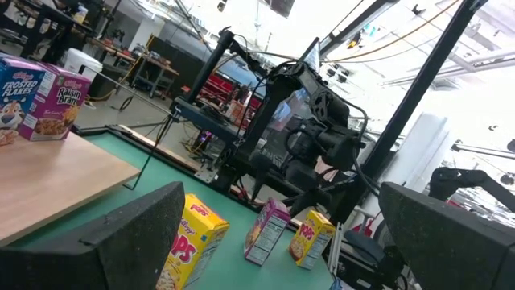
in-plane offset from the gripper's centerline to the blue cereal box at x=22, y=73	0.332 m left and 0.030 m up
the blue cereal box forward distance from tips along the approach axis	0.263 m
